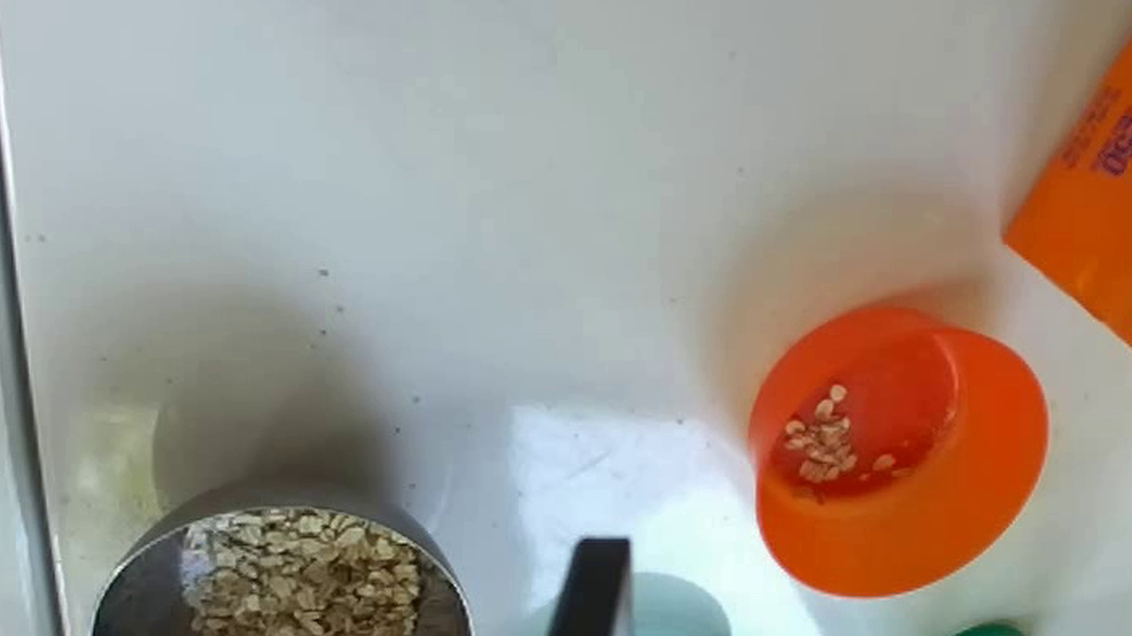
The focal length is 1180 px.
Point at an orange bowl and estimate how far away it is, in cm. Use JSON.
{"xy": [937, 533], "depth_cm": 47.6}
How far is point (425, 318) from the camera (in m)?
0.412
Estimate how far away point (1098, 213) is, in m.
0.413
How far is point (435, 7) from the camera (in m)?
0.360
